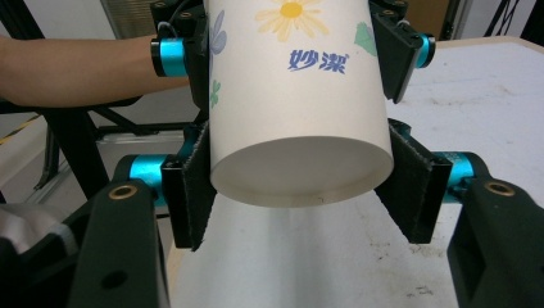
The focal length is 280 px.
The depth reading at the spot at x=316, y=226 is 219 millimetres.
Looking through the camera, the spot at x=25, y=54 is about 328 millimetres away.
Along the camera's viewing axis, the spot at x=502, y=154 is 263 millimetres out.
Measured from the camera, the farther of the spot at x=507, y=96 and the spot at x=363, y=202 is the spot at x=507, y=96.
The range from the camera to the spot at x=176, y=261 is 206 millimetres.
